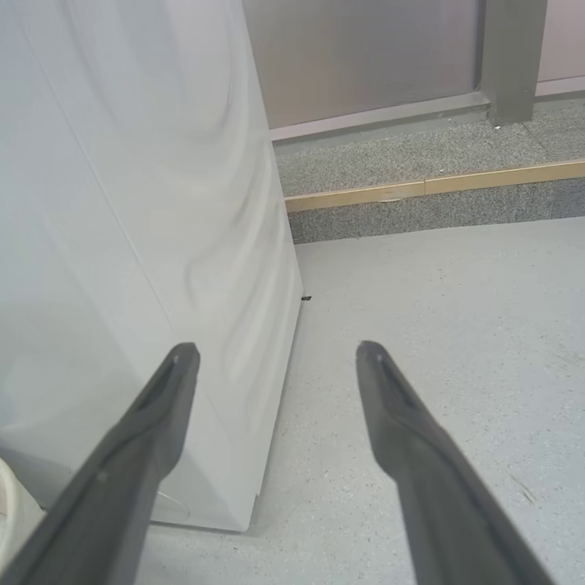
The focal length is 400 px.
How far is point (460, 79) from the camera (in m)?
0.954
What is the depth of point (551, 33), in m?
0.859
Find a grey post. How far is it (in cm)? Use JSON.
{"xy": [513, 31], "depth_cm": 81.0}
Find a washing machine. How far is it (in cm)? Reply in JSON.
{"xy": [27, 138], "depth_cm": 19.4}
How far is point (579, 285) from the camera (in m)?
0.646
